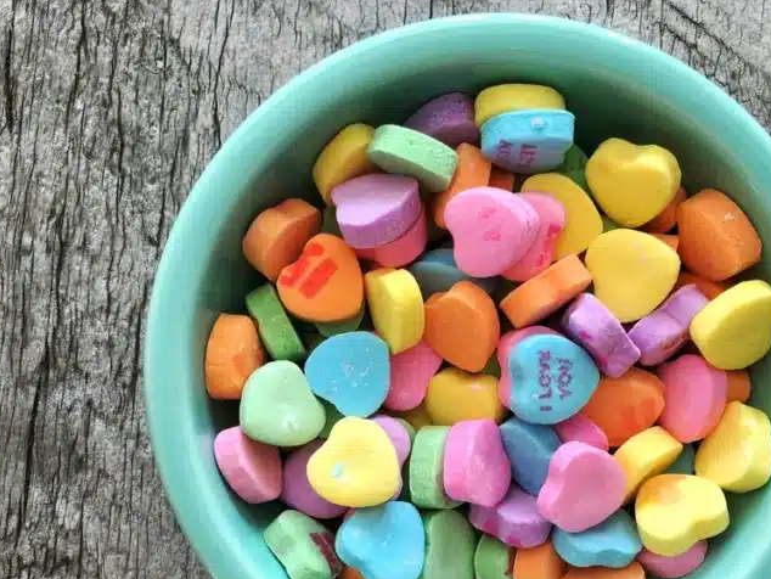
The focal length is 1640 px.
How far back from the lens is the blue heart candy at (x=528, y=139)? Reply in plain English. Looks like 0.238 m.
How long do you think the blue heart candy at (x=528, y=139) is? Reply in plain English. Looks like 0.014 m.
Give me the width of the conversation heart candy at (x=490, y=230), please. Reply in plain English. It measures about 0.013 m.
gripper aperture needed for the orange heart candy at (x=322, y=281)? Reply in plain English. Around 0.013 m across.
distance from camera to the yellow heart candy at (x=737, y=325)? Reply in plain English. Around 0.236 m.
